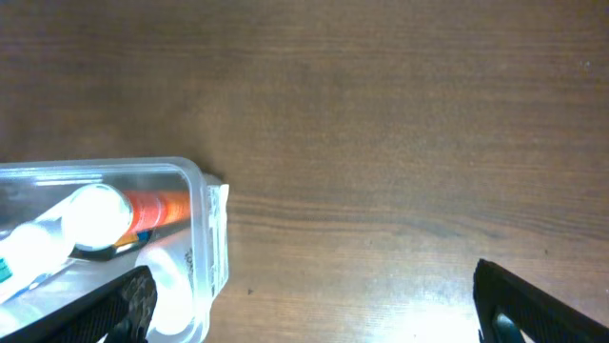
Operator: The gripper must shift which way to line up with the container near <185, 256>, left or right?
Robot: left
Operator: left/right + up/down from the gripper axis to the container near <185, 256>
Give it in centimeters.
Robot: left 8.2 centimeters; down 7.3 centimeters
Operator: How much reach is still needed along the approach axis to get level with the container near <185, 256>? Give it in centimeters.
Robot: 9.8 centimeters
